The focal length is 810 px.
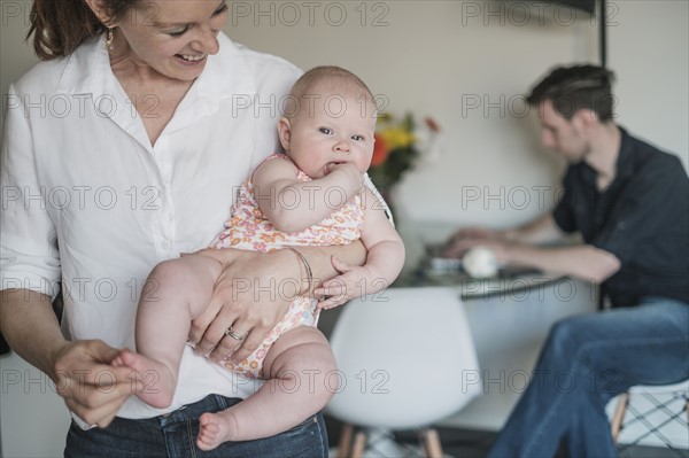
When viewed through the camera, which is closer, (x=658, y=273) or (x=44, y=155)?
(x=44, y=155)

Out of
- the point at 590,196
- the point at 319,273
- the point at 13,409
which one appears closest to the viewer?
the point at 319,273

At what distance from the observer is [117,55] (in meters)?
1.28

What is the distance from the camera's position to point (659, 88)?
10.3 feet

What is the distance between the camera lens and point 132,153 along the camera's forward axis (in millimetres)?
1201

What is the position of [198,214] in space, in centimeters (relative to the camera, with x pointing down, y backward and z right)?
(-2, -121, -22)

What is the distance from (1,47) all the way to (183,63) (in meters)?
2.44

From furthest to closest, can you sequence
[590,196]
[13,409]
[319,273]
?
[590,196]
[13,409]
[319,273]

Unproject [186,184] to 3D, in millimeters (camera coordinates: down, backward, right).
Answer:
(-66, -1196, -234)

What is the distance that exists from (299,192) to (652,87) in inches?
94.0

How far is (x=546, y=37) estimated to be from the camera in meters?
3.28

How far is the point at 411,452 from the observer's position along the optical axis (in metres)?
3.28

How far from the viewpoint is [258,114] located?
1.27 meters

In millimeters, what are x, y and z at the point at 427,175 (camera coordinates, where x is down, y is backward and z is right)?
(-234, -3492, 361)

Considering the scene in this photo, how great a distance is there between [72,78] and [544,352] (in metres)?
1.89

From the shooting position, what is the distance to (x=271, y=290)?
1.15 metres

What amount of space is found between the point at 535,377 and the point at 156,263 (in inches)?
67.1

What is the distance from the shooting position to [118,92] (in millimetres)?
1224

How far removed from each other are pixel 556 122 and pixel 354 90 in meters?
1.81

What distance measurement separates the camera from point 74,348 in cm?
104

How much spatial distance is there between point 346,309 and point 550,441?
79 cm

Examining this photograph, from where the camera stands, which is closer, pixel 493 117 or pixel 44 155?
pixel 44 155

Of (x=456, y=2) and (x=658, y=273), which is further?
(x=456, y=2)
